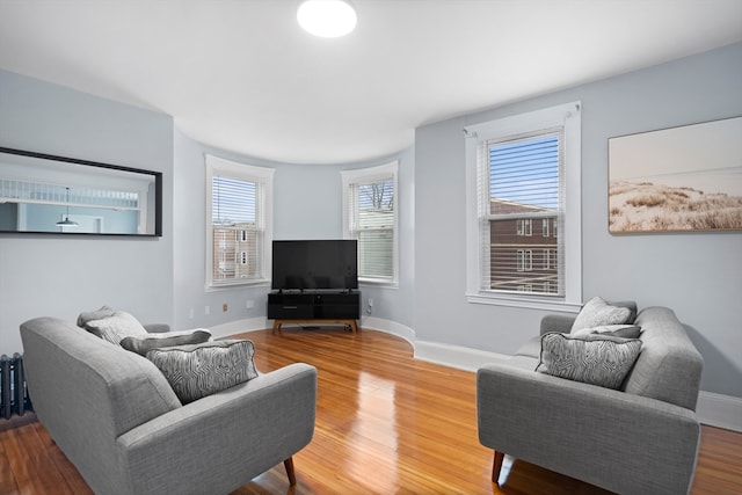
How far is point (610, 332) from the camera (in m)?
1.940
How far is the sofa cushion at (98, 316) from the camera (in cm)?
216.2
